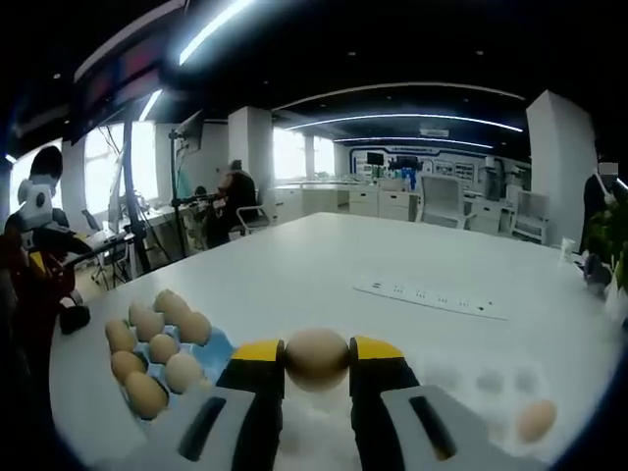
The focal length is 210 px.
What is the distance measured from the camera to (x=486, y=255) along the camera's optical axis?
0.45 meters

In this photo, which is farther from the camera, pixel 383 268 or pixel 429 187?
pixel 429 187

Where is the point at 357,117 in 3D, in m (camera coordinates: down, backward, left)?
(-3.180, -4.489, -1.033)

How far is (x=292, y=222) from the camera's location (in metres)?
0.88

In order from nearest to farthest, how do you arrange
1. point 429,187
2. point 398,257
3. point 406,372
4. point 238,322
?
point 406,372 < point 238,322 < point 398,257 < point 429,187

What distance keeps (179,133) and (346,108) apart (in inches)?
155.43

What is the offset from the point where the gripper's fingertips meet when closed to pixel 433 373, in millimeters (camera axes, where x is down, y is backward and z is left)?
(73, -21, -103)

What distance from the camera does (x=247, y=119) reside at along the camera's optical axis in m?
3.51

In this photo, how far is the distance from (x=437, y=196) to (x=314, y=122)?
14.703 feet

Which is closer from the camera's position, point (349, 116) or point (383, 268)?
point (383, 268)

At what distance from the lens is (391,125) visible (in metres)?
5.05

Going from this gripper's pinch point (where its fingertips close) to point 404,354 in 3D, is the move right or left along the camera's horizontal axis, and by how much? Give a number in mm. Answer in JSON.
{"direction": "right", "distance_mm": 92}

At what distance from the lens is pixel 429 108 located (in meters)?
3.38

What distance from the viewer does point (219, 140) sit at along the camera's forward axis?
160.75 inches

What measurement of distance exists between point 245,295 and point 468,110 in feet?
17.10

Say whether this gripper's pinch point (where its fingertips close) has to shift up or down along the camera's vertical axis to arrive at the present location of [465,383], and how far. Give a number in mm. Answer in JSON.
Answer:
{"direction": "down", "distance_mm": 76}

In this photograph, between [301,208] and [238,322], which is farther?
[301,208]

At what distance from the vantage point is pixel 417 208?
2.33 metres

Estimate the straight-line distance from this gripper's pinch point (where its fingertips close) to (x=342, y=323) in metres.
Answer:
0.15

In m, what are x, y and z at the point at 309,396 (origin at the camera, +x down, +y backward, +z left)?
(0.126, -0.134, 0.006)

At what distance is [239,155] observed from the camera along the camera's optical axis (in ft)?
12.61

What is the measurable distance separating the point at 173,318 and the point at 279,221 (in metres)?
3.39

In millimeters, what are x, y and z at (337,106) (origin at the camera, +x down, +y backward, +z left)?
(-3097, -3959, -458)

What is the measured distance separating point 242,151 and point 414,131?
5064 millimetres

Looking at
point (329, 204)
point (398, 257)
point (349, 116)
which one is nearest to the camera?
point (398, 257)

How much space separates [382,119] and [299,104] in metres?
2.35

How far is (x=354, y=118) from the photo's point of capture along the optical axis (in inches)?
176.51
